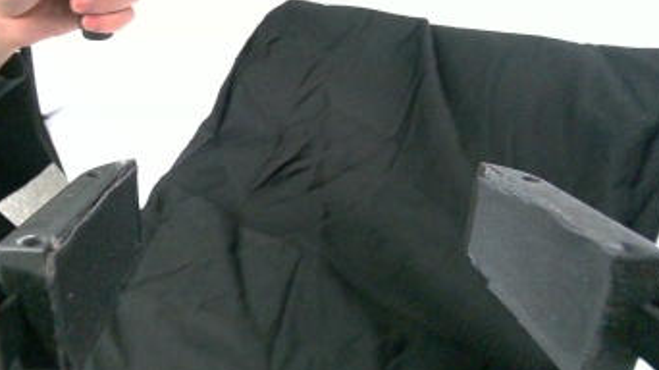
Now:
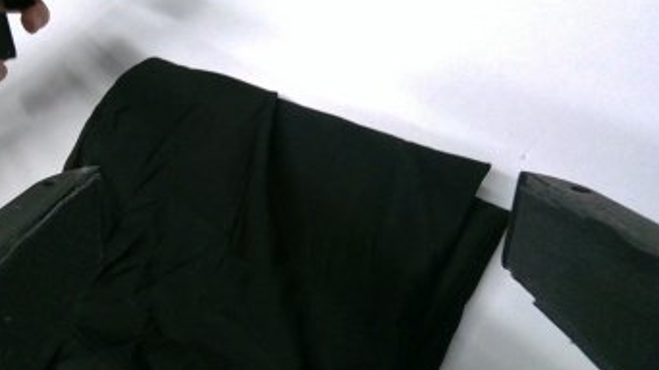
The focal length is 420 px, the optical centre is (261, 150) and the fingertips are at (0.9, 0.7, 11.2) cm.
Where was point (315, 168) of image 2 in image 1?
[483, 76]
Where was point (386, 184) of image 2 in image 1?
[573, 76]
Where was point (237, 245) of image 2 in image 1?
[410, 145]
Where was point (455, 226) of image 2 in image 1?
out of view
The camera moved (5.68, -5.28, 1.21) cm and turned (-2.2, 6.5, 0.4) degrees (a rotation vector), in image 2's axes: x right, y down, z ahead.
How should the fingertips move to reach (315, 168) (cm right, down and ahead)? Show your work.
In image 1: (483, 76)
Lens distortion: small
With the camera's turn undone = (483, 76) rotated by (2.2, -6.5, -0.4) degrees = (426, 62)
Shift in x = 426 − 315 = 111 px
Pixels from centre = 426 − 261 = 165 px
Depth = (focal length × move right − pixels from centre × move ahead) / shift = (420 × 5.68 − 165 × 1.21) / 111 = (2385.6 − 199.65) / 111 = 2185.95 / 111 = 19.7 cm
Right of the camera = (x − centre x) × depth / focal length = (315 − 261) × 19.7 / 420 = 2.5 cm
Down from the camera = (y − centre y) × depth / focal length = (168 − 150) × 19.7 / 420 = 0.8 cm
From the fingertips = (right, down, depth) − fingertips = (2.5, 0.8, 19.7) − (0.9, 0.7, 11.2) = (1.6, 0.1, 8.5) cm
Between the fingers? no
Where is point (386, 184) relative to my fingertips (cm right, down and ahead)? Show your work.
In image 1: (573, 76)
Lens distortion: small
With the camera's turn undone = (573, 76) rotated by (2.2, -6.5, -0.4) degrees = (506, 63)
Shift in y = 63 − 184 = -121 px
Pixels from centre = 63 − 150 = -87 px
Depth = (focal length × move down − pixels from centre × move ahead) / shift = (420 × (-5.28) − (-87) × 1.21) / (-121) = (-2217.6 − (-105.27)) / (-121) = -2112.33 / (-121) = 17.5 cm
Right of the camera = (x − centre x) × depth / focal length = (386 − 261) × 17.5 / 420 = 5.2 cm
Down from the camera = (y − centre y) × depth / focal length = (184 − 150) × 17.5 / 420 = 1.4 cm
From the fingertips = (right, down, depth) − fingertips = (5.2, 1.4, 17.5) − (0.9, 0.7, 11.2) = (4.3, 0.7, 6.3) cm
Between the fingers? no
